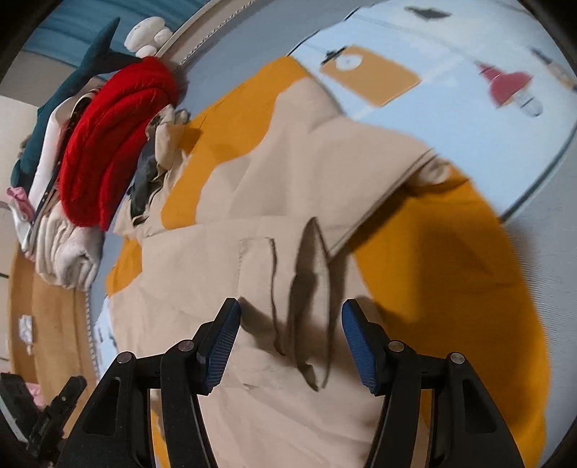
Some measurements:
**Say whether the spot at (x=255, y=341) is located less than 0.2m from the camera that shot this.
A) Yes
B) No**
A

**When you look at this picture and think about how far things are from the camera, which would you say is nearer, the spot at (x=456, y=283) or the spot at (x=169, y=178)?
A) the spot at (x=169, y=178)
B) the spot at (x=456, y=283)**
B

**Has the spot at (x=300, y=358) got more than 0.2m of space between it and the camera?
A) Yes
B) No**
B

**Along the viewing direction, how far away is the spot at (x=313, y=217)?
A) 0.081m
B) 0.119m**
B

**Depth estimate for the spot at (x=445, y=332), please.
A) 0.092m
B) 0.064m
C) 0.132m**
A

